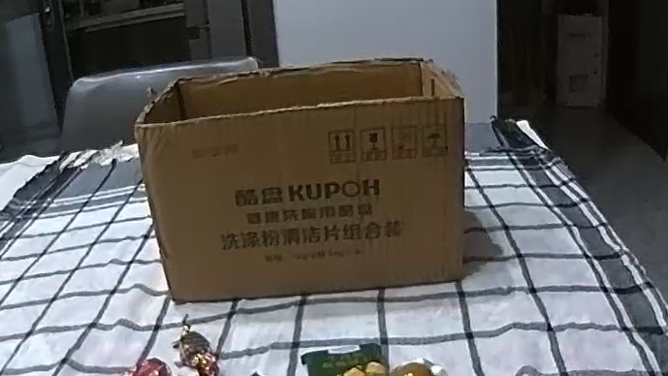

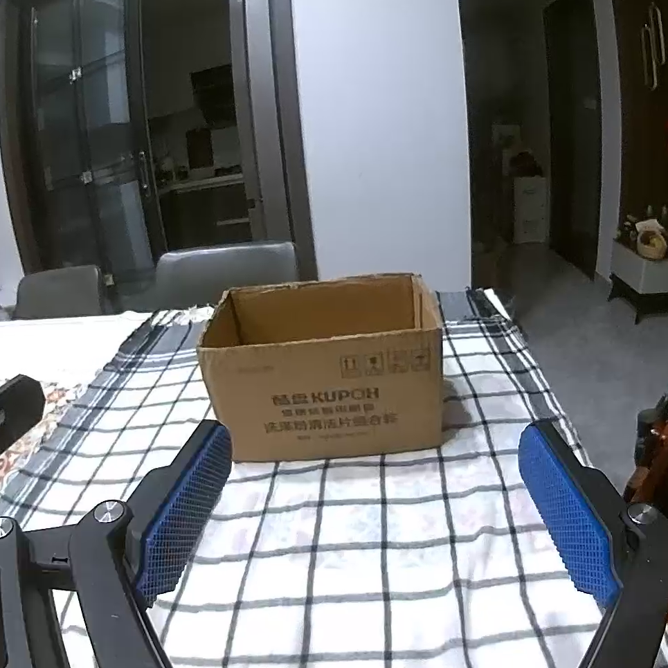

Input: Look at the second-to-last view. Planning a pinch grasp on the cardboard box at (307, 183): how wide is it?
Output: 0.232 m
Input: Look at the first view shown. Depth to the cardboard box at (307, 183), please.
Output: Maybe 0.422 m.
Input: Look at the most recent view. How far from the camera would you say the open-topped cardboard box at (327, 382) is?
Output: Looks like 0.395 m.
